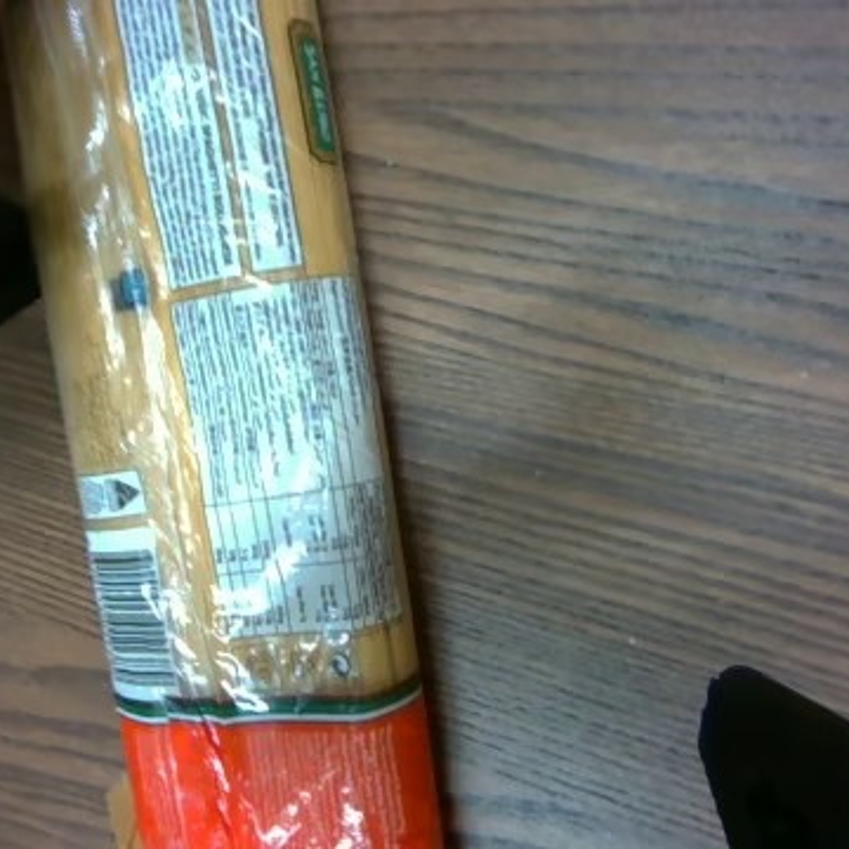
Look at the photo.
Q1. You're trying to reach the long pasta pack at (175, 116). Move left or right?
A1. left

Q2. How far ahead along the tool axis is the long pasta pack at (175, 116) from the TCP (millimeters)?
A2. 113

